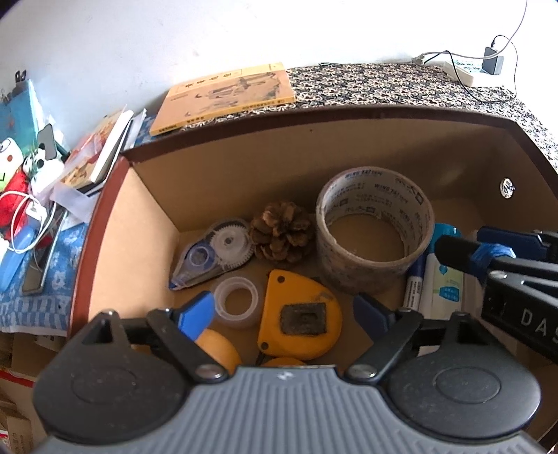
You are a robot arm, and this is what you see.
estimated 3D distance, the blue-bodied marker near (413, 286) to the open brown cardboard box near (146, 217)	0.207 metres
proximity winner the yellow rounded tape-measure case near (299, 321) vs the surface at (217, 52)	the yellow rounded tape-measure case near (299, 321)
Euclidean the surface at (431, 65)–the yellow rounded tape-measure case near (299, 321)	0.628 metres
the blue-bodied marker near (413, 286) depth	0.181 metres
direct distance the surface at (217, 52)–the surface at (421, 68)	0.447 metres
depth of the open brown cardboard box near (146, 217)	0.172 metres
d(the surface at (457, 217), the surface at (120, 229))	0.286 metres
